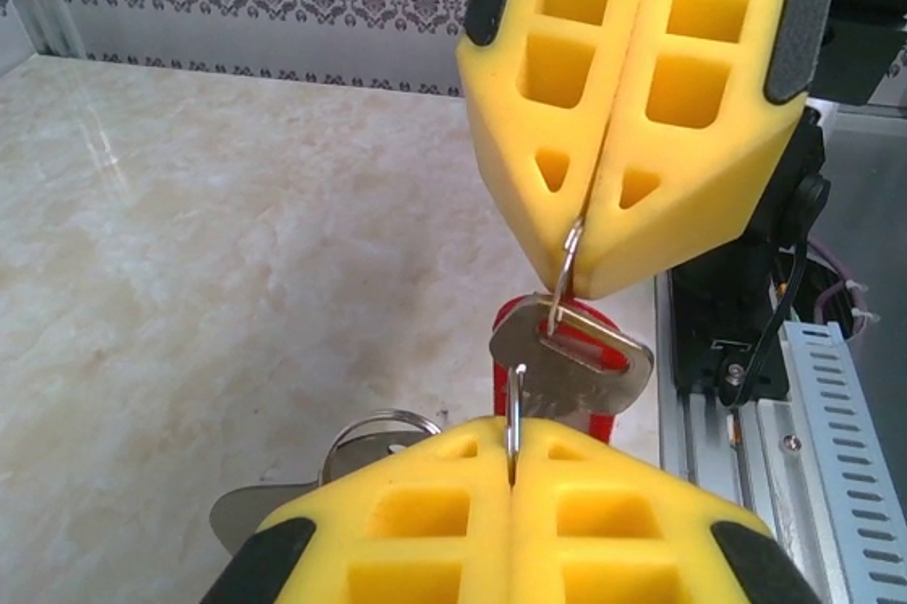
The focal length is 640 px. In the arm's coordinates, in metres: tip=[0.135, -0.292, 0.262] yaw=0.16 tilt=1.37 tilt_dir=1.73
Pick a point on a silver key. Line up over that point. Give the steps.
Silver key: pixel (567, 381)
Spot straight below the gripper: (513, 453)
Error right in the picture ~ 0.008 m
Error up in the picture ~ 0.012 m
Picture right, in the arm's axes = (cos(yaw), sin(yaw)) = (cos(0.16), sin(0.16)) = (0.987, 0.159)
Picture up, in the arm's axes = (-sin(yaw), cos(yaw)) = (-0.159, 0.987)
Move = error right * picture right + error up * picture up = 0.008 * (0.987, 0.159) + 0.012 * (-0.159, 0.987) = (0.006, 0.013) m
Target = tip + move = (0.135, -0.292) + (0.006, 0.013) = (0.141, -0.279) m
Length of the move = sqrt(0.006**2 + 0.013**2) = 0.014 m
Already lined up (within 0.02 m)? 0.014 < 0.02, so yes
